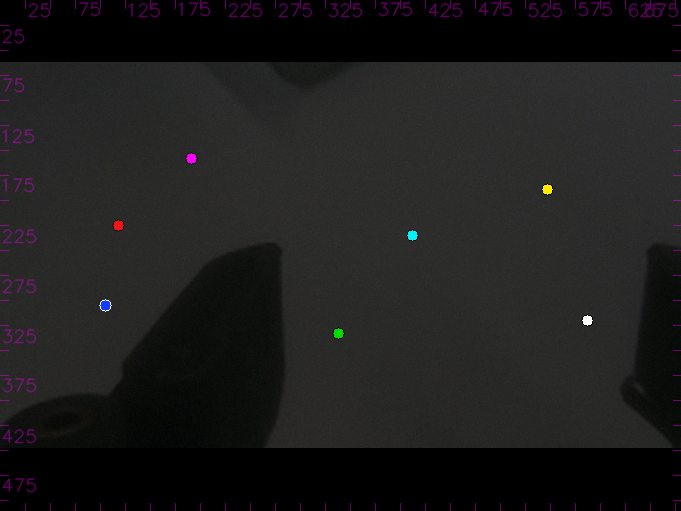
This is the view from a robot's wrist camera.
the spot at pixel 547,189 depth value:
21.0 cm
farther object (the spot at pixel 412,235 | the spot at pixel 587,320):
the spot at pixel 412,235
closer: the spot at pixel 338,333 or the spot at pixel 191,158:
the spot at pixel 338,333
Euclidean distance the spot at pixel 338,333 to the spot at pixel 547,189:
8.2 cm
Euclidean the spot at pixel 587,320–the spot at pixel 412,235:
5.9 cm
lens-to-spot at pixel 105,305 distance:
21.1 cm
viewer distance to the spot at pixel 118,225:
23.1 cm
